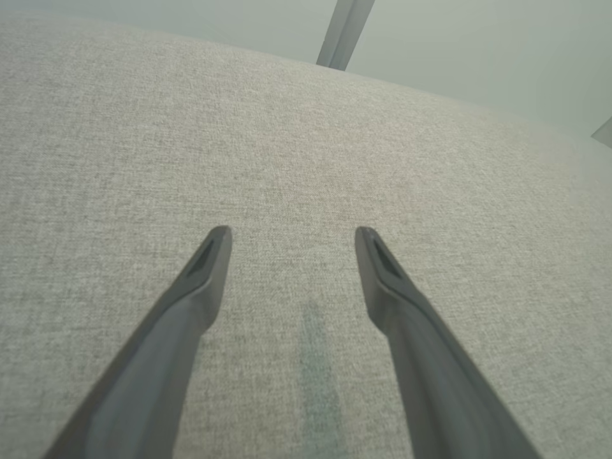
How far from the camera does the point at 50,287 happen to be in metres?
0.101

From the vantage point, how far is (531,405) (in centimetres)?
13.9

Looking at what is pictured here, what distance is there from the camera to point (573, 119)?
940mm

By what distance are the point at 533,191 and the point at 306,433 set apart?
10.30 inches

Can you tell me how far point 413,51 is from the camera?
25.85 inches

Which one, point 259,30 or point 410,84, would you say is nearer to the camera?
point 259,30

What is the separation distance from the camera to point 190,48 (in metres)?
0.248

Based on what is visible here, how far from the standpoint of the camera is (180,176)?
0.486 feet

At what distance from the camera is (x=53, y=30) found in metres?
0.205

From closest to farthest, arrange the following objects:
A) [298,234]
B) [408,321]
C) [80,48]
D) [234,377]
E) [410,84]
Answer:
[408,321], [234,377], [298,234], [80,48], [410,84]

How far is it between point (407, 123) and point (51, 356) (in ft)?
0.914

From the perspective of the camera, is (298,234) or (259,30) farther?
(259,30)

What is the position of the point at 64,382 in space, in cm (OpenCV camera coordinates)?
(-7.3, 4.6, 8.8)

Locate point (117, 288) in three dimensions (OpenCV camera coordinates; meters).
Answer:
(-0.068, 0.021, 0.108)

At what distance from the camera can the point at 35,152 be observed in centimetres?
13.0

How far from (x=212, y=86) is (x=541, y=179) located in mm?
292

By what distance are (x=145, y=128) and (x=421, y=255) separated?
0.165 meters

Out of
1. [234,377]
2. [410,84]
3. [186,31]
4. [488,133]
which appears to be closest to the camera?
[234,377]

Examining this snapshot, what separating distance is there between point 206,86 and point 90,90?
7.3 centimetres

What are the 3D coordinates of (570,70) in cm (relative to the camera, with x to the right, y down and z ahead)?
(67.8, -40.8, 79.0)

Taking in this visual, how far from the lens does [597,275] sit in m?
0.214

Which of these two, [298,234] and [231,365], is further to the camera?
[298,234]

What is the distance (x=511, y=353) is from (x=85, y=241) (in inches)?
7.61
